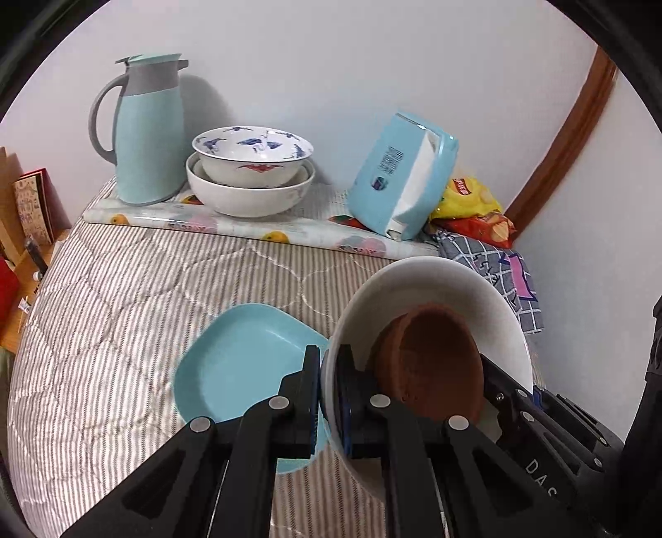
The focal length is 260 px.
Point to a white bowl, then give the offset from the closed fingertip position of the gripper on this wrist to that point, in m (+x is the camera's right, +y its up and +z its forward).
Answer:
[435, 285], offset (0.060, 0.036, 0.001)

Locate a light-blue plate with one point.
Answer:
(240, 355)

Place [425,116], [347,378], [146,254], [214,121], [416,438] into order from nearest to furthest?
[416,438] → [347,378] → [146,254] → [214,121] → [425,116]

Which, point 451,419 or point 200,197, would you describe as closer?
point 451,419

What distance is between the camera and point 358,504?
0.18m

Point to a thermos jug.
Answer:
[145, 132]

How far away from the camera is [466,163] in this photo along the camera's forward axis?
18.47 inches

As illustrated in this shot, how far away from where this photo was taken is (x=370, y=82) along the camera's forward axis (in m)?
0.33

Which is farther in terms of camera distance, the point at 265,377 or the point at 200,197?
the point at 200,197

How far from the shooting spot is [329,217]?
42.4 cm

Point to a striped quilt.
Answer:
[123,298]

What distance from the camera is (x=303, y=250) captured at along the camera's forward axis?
36.0 cm

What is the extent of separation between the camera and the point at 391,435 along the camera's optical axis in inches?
2.48

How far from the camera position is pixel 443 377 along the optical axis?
0.12m

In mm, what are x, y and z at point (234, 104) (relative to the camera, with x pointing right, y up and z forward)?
(-161, 319, 336)

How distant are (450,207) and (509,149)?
0.869 feet

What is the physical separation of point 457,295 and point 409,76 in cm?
42.9

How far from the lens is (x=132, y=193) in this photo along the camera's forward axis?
29.3cm

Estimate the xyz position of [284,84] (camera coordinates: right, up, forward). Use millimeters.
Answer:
(-72, 343, 323)

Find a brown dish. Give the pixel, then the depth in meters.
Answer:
(435,364), 0.125 meters

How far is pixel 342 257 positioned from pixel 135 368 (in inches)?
12.23

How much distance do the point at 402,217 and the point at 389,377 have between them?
1.013 feet
